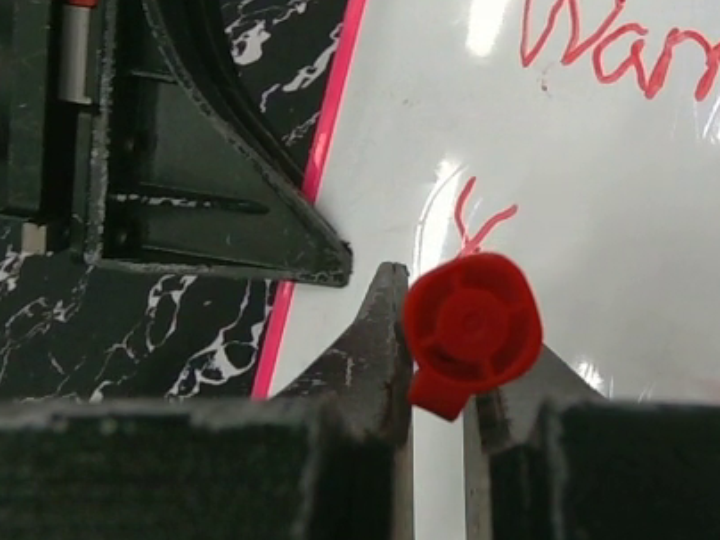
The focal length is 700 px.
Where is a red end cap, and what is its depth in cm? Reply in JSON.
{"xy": [473, 325], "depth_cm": 7.4}
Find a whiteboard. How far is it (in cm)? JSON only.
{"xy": [710, 97], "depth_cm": 19.9}
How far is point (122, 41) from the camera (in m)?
0.206
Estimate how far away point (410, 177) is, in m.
0.231
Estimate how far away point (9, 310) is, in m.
0.362
